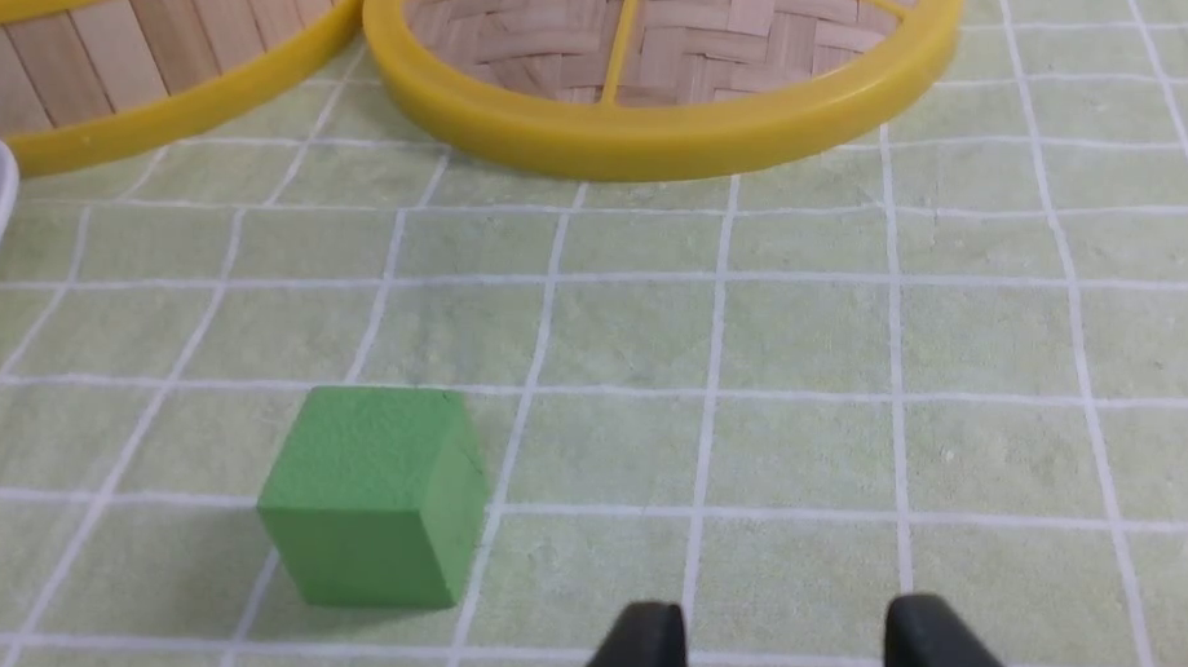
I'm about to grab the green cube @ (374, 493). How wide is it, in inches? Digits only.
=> 2.0
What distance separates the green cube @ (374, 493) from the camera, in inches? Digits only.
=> 9.5
